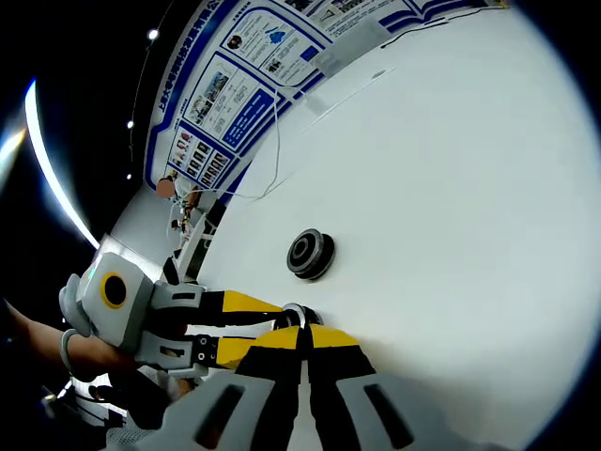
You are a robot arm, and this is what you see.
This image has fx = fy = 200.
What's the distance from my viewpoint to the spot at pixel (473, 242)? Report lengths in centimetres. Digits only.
7.9
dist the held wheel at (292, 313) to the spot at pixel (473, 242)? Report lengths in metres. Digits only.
0.126
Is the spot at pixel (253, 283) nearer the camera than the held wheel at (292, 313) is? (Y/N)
N
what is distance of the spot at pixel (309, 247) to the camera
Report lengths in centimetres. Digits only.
16.1
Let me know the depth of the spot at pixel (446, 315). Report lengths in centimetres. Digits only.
7.5
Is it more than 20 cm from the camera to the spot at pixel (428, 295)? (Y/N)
N
